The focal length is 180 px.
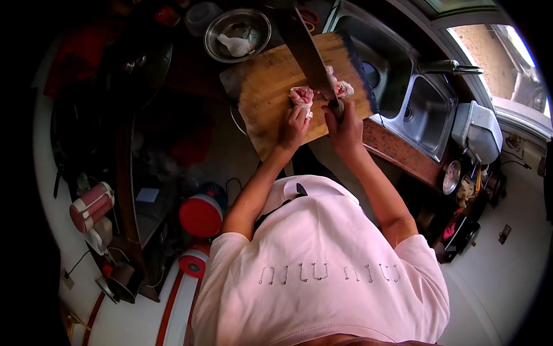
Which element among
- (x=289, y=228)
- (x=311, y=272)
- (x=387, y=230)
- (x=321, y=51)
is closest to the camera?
(x=311, y=272)

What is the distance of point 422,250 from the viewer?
8.98 inches

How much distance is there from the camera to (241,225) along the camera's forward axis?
33.8cm

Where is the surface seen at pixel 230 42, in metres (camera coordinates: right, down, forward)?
(-0.164, -0.402, 0.381)

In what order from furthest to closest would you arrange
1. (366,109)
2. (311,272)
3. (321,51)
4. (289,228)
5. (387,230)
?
(366,109), (321,51), (387,230), (289,228), (311,272)

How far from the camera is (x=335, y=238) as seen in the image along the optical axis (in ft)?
0.81

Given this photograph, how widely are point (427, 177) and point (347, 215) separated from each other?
718 millimetres

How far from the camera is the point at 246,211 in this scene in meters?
0.36

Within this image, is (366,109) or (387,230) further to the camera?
(366,109)

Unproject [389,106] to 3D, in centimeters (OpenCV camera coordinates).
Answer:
(49.6, -35.8, 70.6)

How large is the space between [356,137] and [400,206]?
7.35 inches

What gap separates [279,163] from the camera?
451 millimetres

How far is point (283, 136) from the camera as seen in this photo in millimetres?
466

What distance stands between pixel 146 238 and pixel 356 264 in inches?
48.97

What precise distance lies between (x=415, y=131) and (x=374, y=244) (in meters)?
0.88

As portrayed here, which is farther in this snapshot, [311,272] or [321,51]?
[321,51]

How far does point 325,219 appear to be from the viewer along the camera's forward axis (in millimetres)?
282

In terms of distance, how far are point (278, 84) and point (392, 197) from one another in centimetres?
42.6

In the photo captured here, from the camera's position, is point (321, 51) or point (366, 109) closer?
point (321, 51)

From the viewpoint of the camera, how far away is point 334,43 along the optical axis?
0.41 meters

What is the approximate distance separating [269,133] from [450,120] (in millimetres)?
904

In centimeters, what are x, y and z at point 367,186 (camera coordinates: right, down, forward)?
(17.6, 1.3, 36.0)

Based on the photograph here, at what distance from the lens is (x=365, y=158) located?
1.116 ft
